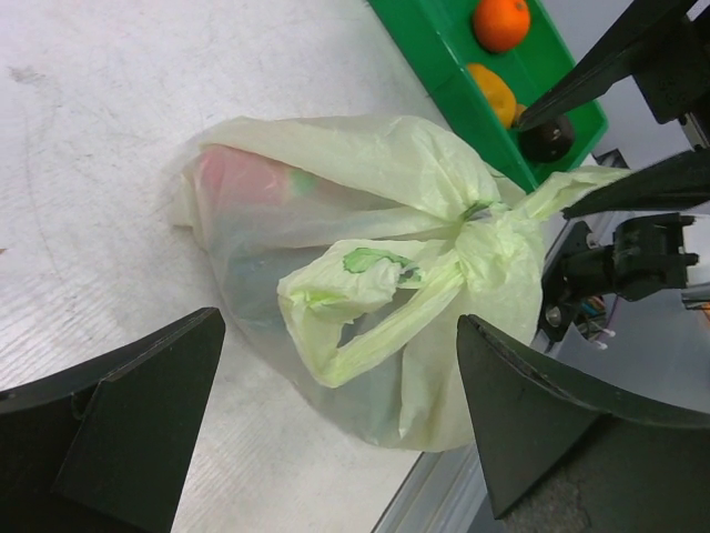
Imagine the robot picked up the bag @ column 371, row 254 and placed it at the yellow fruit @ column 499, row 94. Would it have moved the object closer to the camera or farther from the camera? Farther
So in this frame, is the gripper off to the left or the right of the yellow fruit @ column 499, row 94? Left
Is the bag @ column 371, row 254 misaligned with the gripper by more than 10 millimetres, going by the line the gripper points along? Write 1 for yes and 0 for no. 1
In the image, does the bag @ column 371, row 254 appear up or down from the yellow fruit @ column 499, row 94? Down
